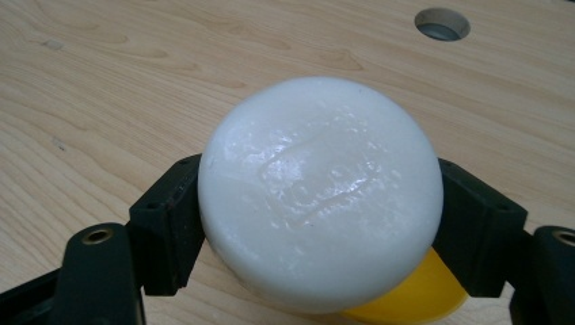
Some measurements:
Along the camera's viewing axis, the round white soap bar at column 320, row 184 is 7.2 cm out.
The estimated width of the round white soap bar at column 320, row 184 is 6.2 cm.
